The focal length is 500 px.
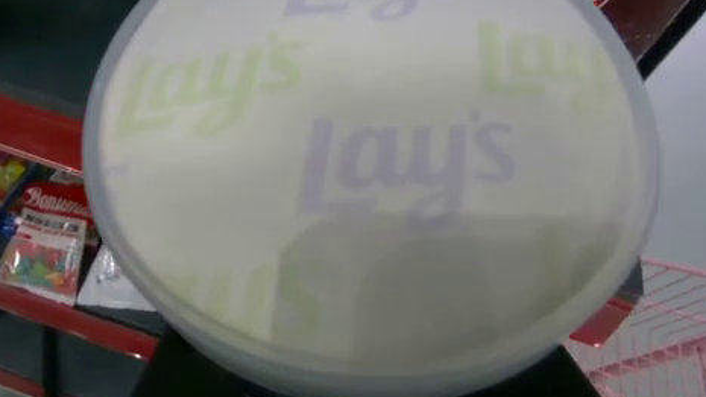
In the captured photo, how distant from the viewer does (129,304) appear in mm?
657

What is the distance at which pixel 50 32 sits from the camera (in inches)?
14.10

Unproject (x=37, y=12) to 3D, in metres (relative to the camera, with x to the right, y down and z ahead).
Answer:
(-0.248, -0.146, 0.368)

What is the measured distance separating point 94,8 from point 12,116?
120mm

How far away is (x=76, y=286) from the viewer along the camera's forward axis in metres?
0.66

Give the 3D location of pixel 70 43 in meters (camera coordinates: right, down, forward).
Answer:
(-0.213, -0.117, 0.355)

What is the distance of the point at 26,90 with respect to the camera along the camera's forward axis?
31.9cm

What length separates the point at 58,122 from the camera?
31.7 cm

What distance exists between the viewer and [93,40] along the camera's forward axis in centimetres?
36.3

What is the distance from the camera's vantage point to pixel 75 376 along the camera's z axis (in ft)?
3.12

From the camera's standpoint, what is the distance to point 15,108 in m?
0.32

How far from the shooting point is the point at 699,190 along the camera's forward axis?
200.1 cm

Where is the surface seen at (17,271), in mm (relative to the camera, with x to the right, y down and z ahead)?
(-476, 103, 646)
